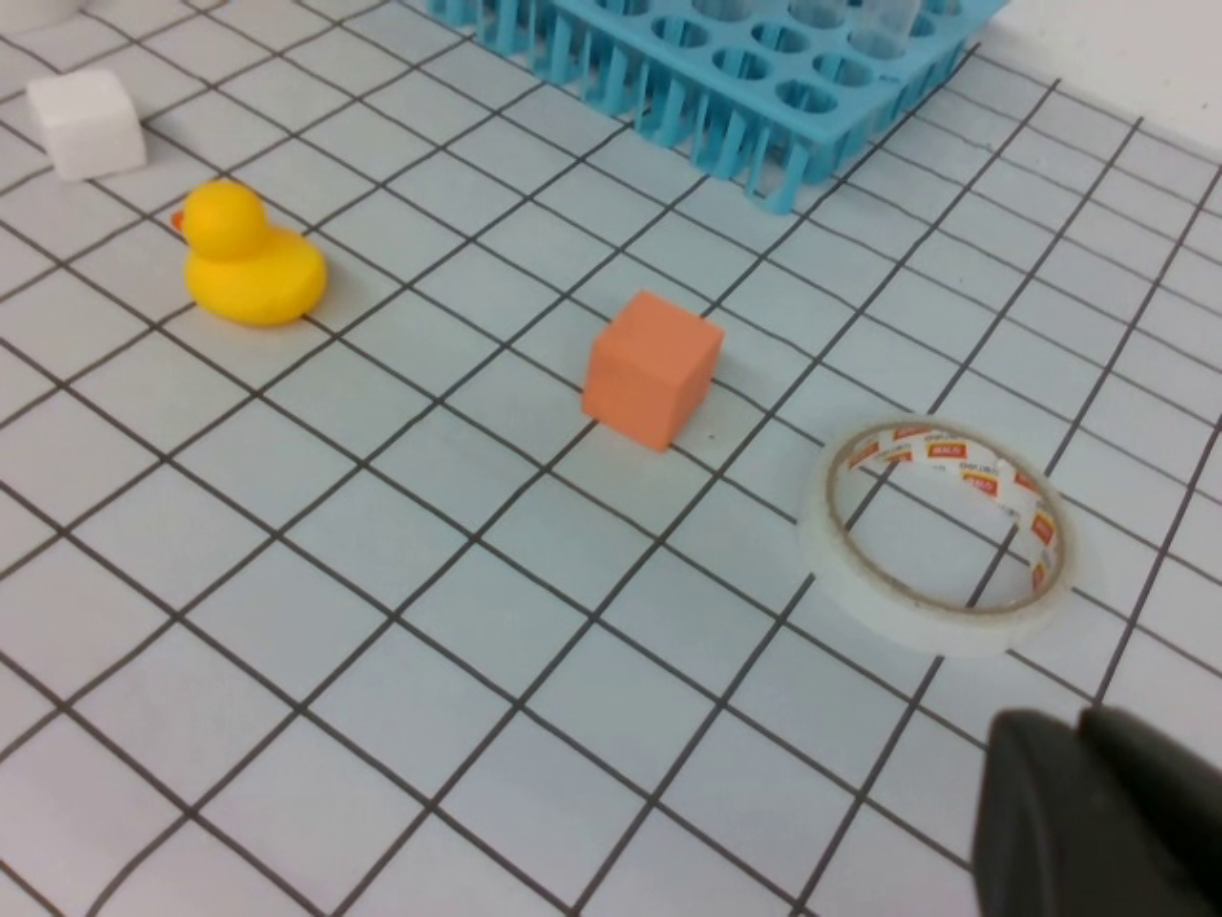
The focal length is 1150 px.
[request] If the tape roll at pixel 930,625 is handed over to where the orange cube at pixel 655,354 sits, which way does it travel in the image, left or right?
[reply] left
[request] If you cropped inward from the left edge of this photo, which would be cut off first, the tape roll or the orange cube at pixel 655,354?
[reply] the orange cube
[request] A caption banner slides in from one edge of the photo. From which edge, bottom or top, must it come to cover the tape roll before the orange cube at pixel 655,354?
[reply] bottom
[request] A tally swapped the sizes of the two items. Which item, the tape roll or the orange cube at pixel 655,354, did it record as the small one?
[reply] the tape roll
[request] Would someone be mistaken to describe the tape roll as bigger than the orange cube at pixel 655,354?
[reply] no
